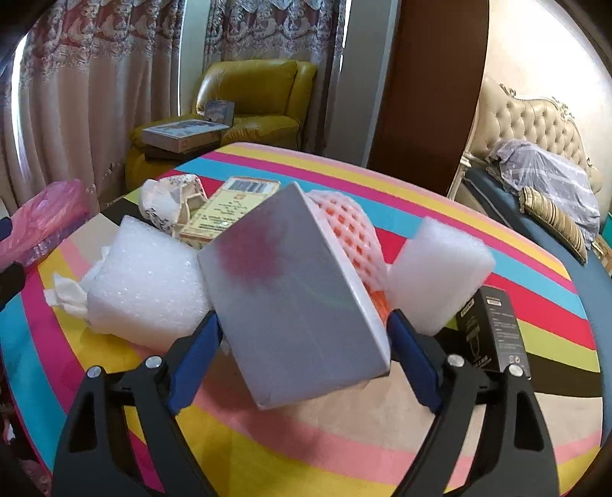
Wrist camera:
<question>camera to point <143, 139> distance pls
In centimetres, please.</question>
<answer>86.5 centimetres.</answer>
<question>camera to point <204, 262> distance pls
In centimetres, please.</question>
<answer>11.4 centimetres.</answer>
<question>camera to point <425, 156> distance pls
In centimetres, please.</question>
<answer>57.9 centimetres.</answer>
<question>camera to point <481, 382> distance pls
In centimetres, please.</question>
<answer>5.4 centimetres.</answer>
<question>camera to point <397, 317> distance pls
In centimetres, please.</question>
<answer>9.7 centimetres.</answer>
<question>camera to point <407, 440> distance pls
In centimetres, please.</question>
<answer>9.9 centimetres.</answer>
